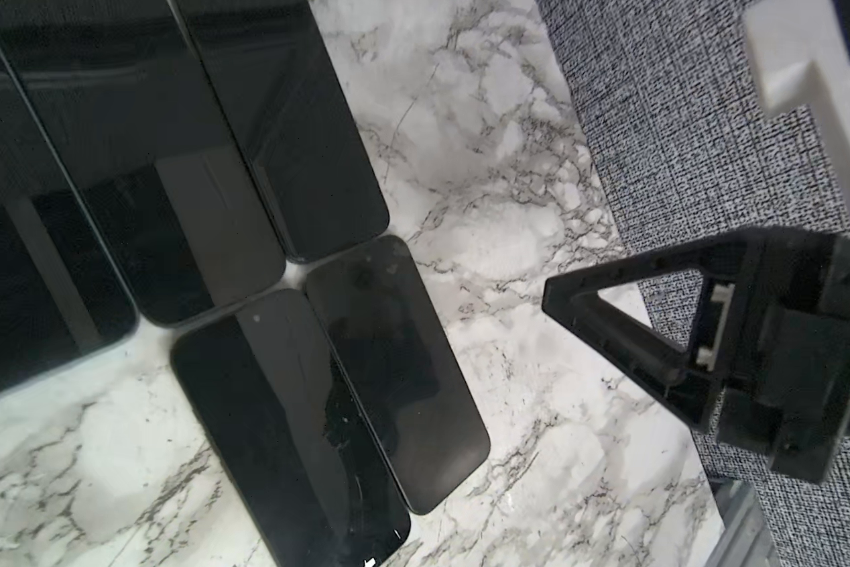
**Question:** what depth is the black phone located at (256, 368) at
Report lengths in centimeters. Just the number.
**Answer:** 22.2

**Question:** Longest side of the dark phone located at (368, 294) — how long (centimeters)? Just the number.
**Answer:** 14.6

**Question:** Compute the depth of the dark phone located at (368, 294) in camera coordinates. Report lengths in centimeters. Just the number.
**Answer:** 25.8

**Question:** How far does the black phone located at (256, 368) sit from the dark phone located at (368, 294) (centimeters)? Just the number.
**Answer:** 7.4

